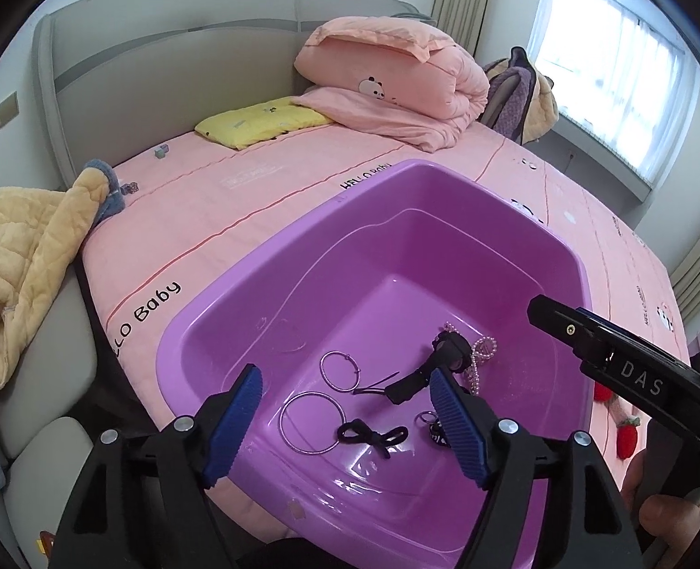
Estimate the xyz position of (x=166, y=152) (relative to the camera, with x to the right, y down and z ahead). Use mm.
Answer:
(-516, -379, 605)

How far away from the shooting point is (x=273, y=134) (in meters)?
0.712

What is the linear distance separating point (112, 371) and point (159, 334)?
6.40 inches

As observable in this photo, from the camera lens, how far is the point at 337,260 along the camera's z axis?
259mm

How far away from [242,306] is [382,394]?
207mm

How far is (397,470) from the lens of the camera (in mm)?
248

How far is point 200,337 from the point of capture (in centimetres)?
13.6

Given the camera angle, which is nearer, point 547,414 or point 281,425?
point 547,414

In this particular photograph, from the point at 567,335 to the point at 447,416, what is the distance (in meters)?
0.081

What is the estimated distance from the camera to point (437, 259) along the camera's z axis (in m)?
0.375

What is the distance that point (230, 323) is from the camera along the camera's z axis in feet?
0.521

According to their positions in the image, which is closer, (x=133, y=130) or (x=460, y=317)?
(x=460, y=317)

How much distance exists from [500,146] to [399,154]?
0.690 m

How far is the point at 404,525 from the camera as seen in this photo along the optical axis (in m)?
0.201

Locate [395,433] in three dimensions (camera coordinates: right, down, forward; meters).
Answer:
(0.050, 0.161, 0.271)

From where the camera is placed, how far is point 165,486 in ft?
0.142

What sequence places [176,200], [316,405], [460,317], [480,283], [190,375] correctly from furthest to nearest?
[176,200] → [460,317] → [480,283] → [316,405] → [190,375]

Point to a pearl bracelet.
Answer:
[481,350]
